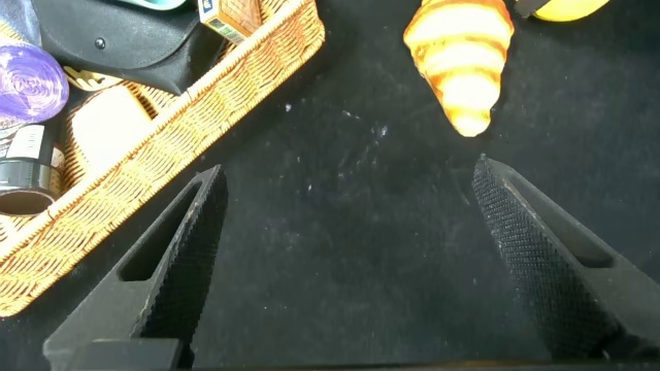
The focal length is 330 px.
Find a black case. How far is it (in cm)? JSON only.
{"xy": [161, 49], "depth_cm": 27.6}
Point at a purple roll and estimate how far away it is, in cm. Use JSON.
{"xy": [33, 78], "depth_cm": 27.2}
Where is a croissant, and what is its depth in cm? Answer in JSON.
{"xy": [459, 31], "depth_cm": 25.6}
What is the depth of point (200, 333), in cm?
26.5
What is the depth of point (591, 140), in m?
0.262
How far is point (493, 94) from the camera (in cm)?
25.9
